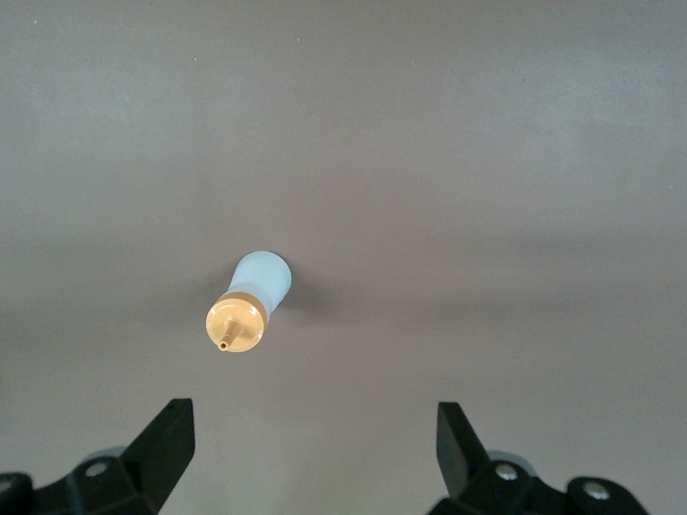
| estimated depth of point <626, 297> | 541 mm |
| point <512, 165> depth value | 498 mm |
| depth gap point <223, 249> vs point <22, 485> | 392 mm |
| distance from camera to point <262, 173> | 495 mm |
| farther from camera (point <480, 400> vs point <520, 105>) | point <480, 400> |
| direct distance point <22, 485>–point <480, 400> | 547 mm |
